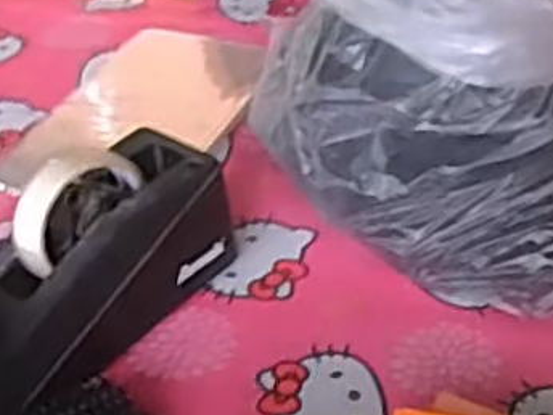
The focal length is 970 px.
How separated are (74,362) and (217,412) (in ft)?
0.309

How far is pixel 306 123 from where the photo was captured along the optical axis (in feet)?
2.131

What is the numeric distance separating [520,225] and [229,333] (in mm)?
207

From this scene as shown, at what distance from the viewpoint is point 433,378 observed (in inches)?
23.99

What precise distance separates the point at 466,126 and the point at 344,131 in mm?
83

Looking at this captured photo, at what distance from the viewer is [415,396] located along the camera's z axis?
59.9 cm

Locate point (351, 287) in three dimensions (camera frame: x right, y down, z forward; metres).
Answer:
(0.053, 0.056, 0.682)

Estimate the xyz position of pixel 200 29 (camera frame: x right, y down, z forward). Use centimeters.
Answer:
(-7.6, -18.2, 101.4)

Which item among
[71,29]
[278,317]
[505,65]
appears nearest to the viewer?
[505,65]

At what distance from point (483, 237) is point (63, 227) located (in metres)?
0.261

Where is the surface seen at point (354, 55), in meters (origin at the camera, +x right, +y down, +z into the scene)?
(0.052, -0.101, 0.644)

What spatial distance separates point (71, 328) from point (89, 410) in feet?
0.179

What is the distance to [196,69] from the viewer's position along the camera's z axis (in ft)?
3.762

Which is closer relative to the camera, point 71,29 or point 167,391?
point 167,391

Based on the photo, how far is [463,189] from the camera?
0.619 metres

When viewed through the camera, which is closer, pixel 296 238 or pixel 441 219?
pixel 441 219

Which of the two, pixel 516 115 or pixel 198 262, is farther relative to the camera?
pixel 198 262

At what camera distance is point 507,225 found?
2.043 ft

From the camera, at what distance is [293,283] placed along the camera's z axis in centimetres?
69.4

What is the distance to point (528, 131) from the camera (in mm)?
624

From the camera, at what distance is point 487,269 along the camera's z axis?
62.6 centimetres

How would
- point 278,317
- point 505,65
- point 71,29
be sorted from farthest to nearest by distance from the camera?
1. point 71,29
2. point 278,317
3. point 505,65

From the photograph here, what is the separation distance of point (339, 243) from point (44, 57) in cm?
44.0
